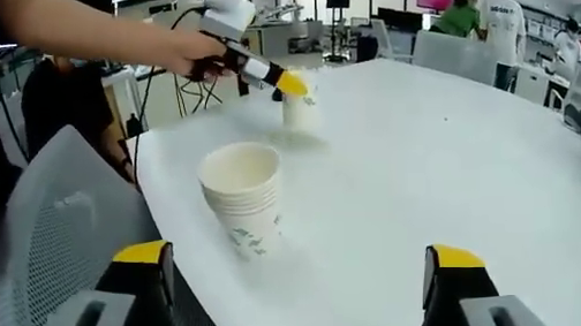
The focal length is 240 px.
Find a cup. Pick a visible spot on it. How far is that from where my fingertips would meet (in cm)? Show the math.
Where the fingertips would meet: pixel (317, 229), depth ≈ 12.8 cm
Cup: pixel (239, 174), depth ≈ 23.4 cm
Ahead = object depth − fingertip depth = 23.4 − 12.8 = 10.6 cm
Right of the fingertips ≈ -6.9 cm
Down from the fingertips ≈ -1.2 cm
Total distance = √(ahead² + right² + down²) = √(10.6² + (-6.9)² + (-1.2)²) = 12.7 cm
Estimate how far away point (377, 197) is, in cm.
31.0
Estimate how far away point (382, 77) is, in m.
0.855
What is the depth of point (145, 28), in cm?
25.9
